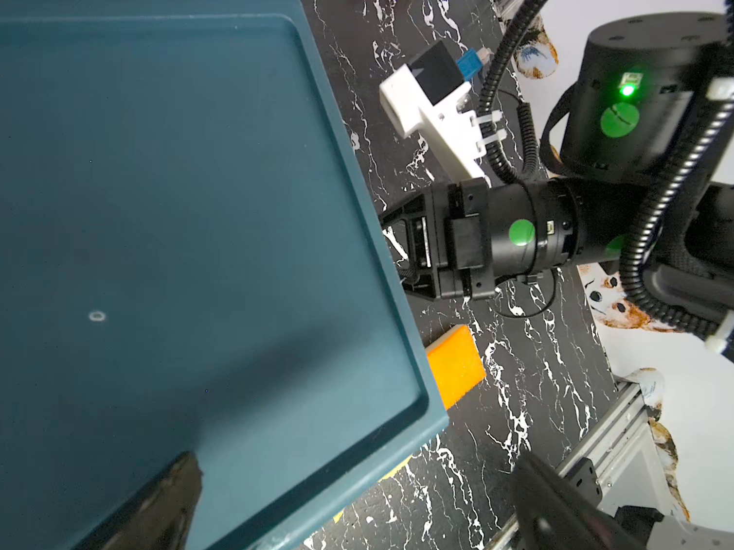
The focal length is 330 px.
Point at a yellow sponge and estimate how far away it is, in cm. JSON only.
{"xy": [455, 361], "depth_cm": 40.9}
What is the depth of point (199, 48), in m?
0.131
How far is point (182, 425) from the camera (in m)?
0.101
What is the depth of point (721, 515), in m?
0.578
